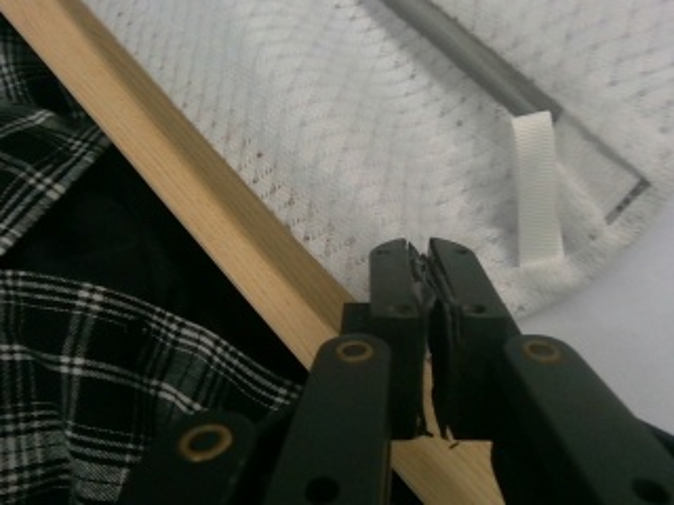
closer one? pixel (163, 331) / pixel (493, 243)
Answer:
pixel (493, 243)
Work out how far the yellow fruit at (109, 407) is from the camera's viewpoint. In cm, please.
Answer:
I don't see a yellow fruit.
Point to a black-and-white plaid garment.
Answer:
(49, 346)
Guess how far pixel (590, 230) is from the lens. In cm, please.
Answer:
approximately 14cm
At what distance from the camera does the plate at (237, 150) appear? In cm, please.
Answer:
I can't tell, because I don't see any plate.
